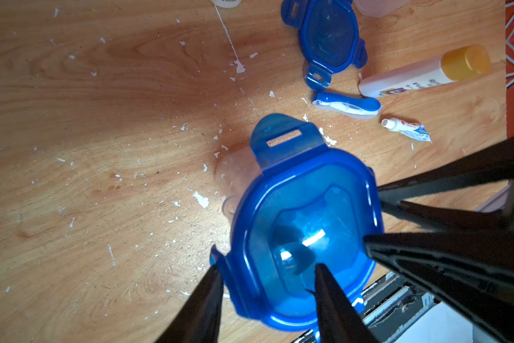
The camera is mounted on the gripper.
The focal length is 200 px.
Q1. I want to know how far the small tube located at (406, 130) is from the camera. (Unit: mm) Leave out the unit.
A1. 294

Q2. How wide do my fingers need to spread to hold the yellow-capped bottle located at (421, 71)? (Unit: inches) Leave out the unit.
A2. 1.1

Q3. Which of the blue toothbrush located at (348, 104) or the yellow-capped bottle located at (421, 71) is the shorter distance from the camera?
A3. yellow-capped bottle

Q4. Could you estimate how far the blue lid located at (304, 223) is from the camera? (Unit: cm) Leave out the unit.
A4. 9.6

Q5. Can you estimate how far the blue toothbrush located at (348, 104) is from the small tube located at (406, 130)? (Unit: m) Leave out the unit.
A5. 0.112

